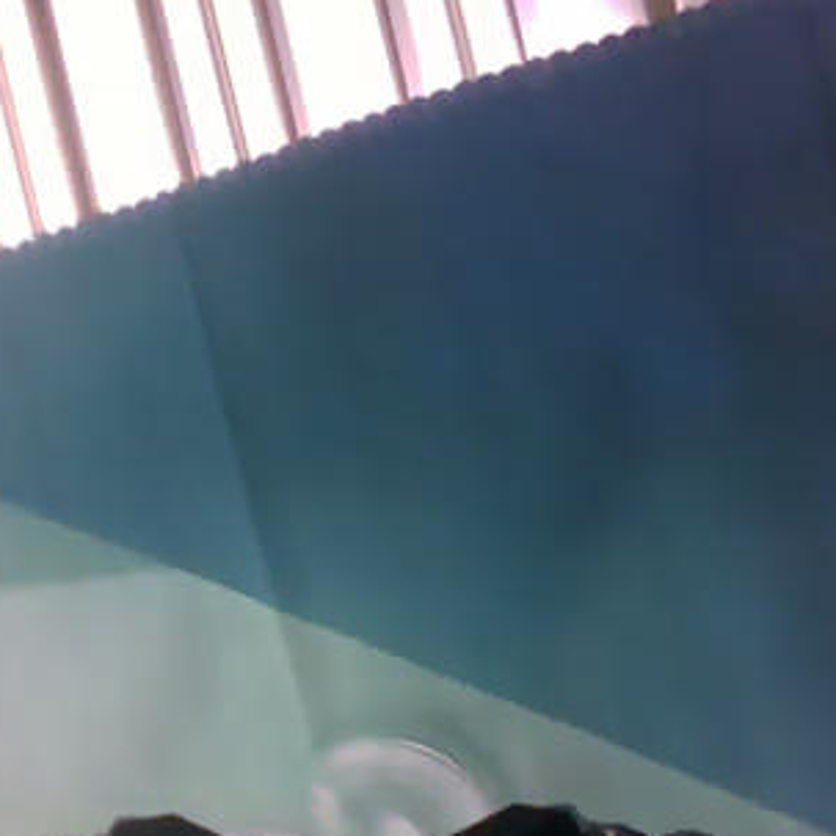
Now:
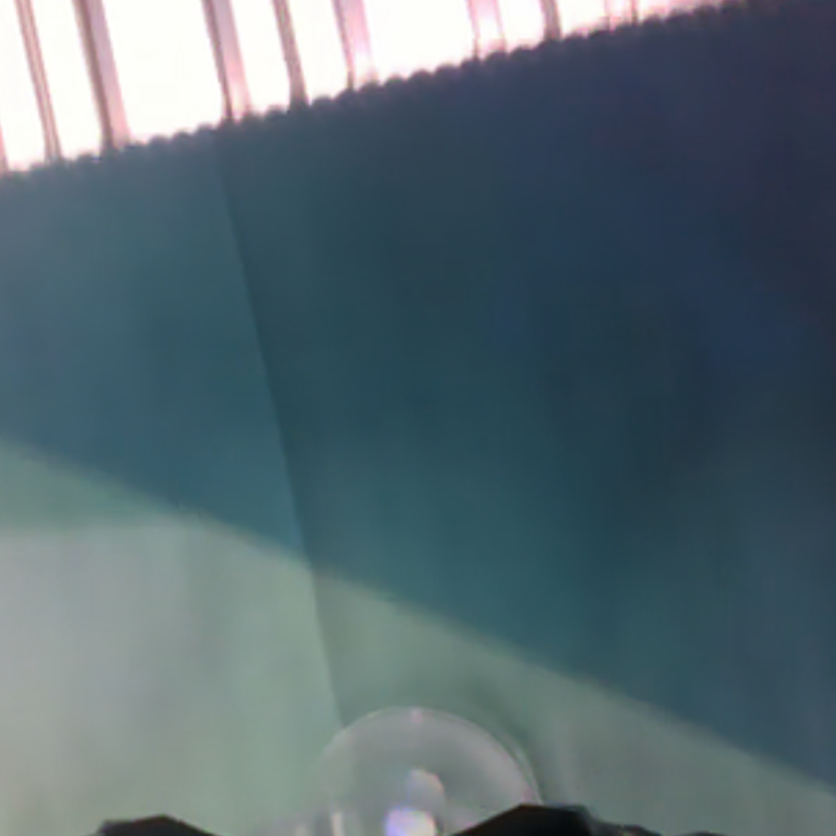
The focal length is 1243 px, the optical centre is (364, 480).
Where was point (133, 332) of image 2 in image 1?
[112, 393]
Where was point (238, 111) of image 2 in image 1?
[192, 177]
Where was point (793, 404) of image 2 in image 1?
[729, 425]
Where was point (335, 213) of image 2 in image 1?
[282, 270]
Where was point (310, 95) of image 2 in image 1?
[254, 156]
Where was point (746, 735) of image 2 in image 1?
[701, 757]
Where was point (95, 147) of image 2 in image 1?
[72, 222]
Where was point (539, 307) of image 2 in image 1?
[475, 345]
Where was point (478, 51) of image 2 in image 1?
[403, 101]
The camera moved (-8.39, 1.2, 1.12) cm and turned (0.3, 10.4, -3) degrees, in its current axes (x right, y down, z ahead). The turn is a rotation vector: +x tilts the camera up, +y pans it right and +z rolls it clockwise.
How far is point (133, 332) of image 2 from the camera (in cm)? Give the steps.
Match in image 1: (112, 393)
Lens distortion: small
Without the rotation = (112, 393) rotated by (-0.3, -10.4, 3) degrees = (-129, 375)
Disparity in x = -129 − 133 = -262 px
Pixels from centre = -129 − 364 = -493 px
Depth = (focal length × move right − pixels from centre × move ahead) ÷ disparity = (1243 × (-8.39) − (-493) × 1.12) ÷ (-262) = (-10428.77 − (-552.16)) ÷ (-262) = -9876.61 ÷ (-262) = 37.7 cm
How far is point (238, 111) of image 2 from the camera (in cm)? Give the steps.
Match in image 1: (192, 177)
Lens distortion: small
Without the rotation = (192, 177) rotated by (-0.3, -10.4, 3) degrees = (-29, 156)
Disparity in x = -29 − 238 = -267 px
Pixels from centre = -29 − 364 = -393 px
Depth = (focal length × move right − pixels from centre × move ahead) ÷ disparity = (1243 × (-8.39) − (-393) × 1.12) ÷ (-267) = (-10428.77 − (-440.16)) ÷ (-267) = -9988.61 ÷ (-267) = 37.4 cm
